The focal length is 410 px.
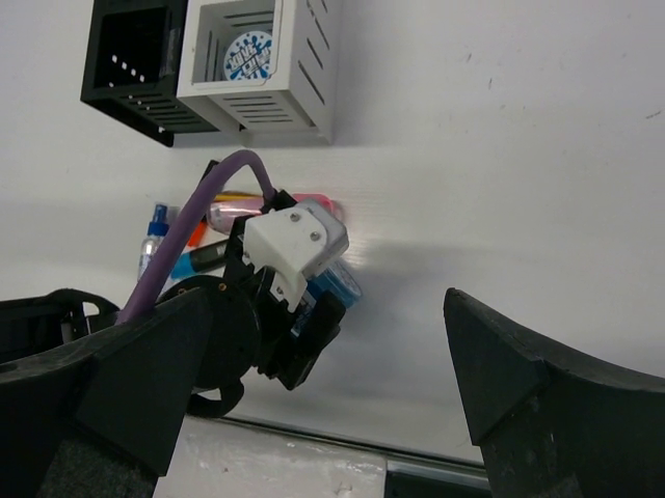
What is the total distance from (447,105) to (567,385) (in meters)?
0.40

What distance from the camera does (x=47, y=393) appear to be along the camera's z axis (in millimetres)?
68

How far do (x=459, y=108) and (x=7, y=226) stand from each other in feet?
2.02

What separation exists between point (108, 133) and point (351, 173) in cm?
34.1

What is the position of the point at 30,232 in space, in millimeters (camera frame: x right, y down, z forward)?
(-425, -18, 551)

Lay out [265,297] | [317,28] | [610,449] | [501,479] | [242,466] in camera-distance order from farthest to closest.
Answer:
1. [242,466]
2. [317,28]
3. [265,297]
4. [501,479]
5. [610,449]

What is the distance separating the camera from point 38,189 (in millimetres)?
556

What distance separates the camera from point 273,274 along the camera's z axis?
0.27m

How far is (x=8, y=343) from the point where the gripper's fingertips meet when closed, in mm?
166

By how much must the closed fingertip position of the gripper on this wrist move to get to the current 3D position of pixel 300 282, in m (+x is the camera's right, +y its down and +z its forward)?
(-0.020, 0.004, 0.112)

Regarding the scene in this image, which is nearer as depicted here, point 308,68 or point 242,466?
point 308,68

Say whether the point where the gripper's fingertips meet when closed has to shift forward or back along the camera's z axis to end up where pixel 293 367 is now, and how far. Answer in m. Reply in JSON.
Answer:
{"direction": "forward", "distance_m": 0.179}

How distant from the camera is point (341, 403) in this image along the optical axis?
1.358 feet

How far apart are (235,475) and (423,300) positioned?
0.899ft

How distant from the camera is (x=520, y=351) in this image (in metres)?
0.09

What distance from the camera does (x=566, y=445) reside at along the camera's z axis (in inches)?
2.71

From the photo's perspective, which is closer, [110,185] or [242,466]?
[242,466]

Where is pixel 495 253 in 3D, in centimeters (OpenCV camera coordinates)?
(14.7, 0.7, 39.1)

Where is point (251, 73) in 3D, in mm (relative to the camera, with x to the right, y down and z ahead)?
(-83, -161, 376)

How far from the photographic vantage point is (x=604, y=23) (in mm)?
389

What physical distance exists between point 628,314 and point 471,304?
0.32 meters

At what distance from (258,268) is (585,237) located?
0.30 meters

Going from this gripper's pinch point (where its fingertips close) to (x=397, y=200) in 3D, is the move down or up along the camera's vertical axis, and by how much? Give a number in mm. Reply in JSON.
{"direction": "up", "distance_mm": 66}

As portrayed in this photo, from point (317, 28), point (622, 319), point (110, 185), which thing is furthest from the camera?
point (110, 185)

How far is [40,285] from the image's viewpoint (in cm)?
53.5

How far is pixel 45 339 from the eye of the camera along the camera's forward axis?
21.2 cm

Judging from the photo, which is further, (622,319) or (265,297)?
(622,319)
